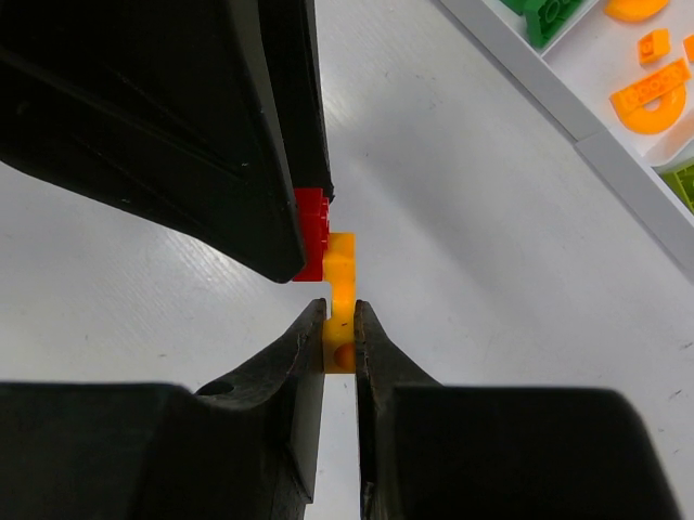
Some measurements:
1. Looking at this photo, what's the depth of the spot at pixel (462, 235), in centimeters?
It's 30.7 cm away.
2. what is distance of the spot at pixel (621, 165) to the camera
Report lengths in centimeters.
About 27.4 cm from the camera.
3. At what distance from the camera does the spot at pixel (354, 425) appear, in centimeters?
Around 31.5 cm.
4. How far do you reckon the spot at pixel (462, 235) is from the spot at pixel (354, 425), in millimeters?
About 160 mm.
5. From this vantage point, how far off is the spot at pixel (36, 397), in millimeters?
Maybe 33 mm.
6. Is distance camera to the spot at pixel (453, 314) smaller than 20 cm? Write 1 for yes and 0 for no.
0
